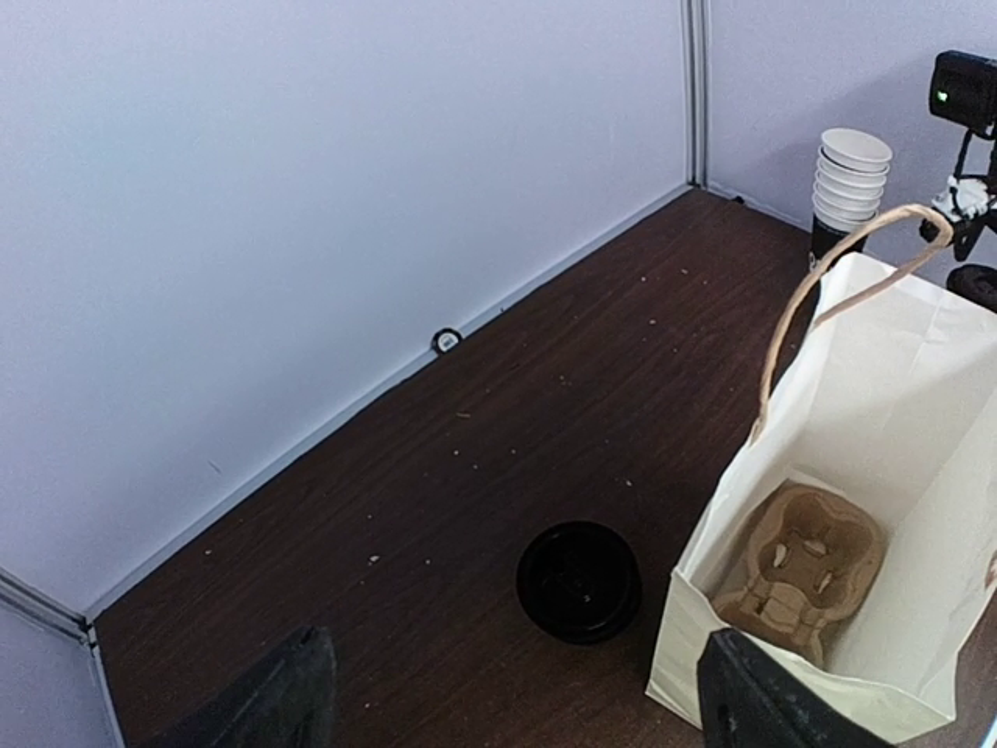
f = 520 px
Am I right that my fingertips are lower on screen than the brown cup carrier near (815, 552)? Yes.
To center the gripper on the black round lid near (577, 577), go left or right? I'd say right.
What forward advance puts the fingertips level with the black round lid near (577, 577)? Still 22.4 cm.
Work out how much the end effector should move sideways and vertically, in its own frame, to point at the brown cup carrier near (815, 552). Shift 25.8 cm right and 20.0 cm down.
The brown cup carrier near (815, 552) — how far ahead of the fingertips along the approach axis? Around 23.4 cm forward.
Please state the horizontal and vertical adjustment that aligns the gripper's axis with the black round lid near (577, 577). It's 4.5 cm right and 19.9 cm down in the gripper's frame.
